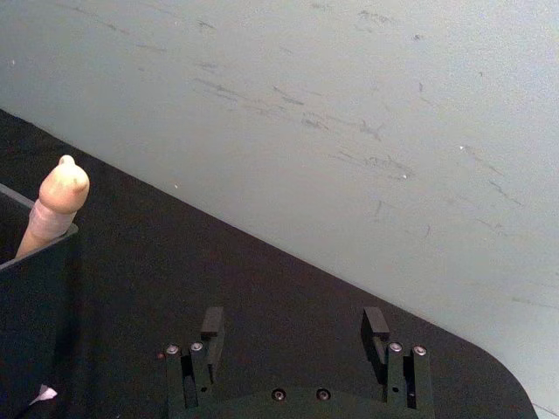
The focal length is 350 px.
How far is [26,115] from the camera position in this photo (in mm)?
506

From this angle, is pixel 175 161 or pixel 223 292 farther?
pixel 175 161

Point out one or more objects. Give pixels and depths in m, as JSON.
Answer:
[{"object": "stirring spoon", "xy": [55, 205], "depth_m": 0.143}]

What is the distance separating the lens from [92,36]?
16.99 inches

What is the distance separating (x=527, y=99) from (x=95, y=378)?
43.4 centimetres

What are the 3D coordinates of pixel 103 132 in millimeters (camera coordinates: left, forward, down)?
(244, 478, -109)

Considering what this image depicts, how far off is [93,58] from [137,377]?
39.8cm

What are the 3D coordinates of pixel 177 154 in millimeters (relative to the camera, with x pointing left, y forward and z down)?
(133, 457, -73)

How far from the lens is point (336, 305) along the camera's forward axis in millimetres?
383

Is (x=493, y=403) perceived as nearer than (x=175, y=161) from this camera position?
Yes

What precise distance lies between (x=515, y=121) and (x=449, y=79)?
0.249 ft

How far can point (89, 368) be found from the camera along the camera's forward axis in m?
0.24

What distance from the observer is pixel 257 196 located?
0.45 metres

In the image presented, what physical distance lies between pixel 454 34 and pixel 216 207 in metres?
0.33

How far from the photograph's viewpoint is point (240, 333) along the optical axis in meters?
0.31

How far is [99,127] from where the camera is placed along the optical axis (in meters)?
0.48

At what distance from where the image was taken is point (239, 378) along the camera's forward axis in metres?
0.27

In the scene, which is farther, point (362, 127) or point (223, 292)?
point (362, 127)
